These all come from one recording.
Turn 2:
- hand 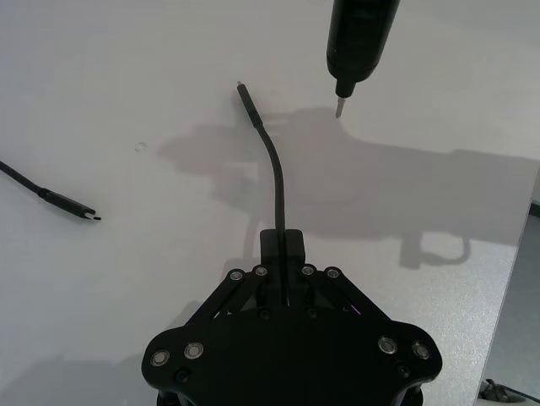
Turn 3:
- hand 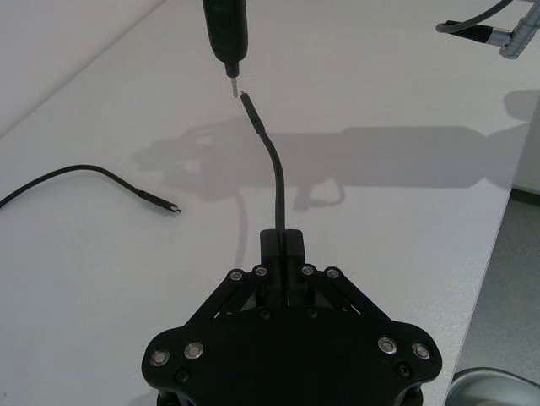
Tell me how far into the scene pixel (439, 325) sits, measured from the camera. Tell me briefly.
I'd say 0.194 metres.
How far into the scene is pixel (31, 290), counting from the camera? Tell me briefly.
It's about 0.210 metres away.
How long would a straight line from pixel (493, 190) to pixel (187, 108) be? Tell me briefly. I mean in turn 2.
Roughly 0.223 metres in a straight line.
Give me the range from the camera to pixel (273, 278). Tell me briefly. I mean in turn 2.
Its depth is about 0.147 metres.
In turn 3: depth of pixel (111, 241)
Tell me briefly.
0.235 metres or so.
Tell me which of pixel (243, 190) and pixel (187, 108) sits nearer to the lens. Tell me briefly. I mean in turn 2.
The closer one is pixel (243, 190).
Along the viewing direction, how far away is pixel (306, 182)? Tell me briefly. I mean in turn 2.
0.213 metres from the camera.
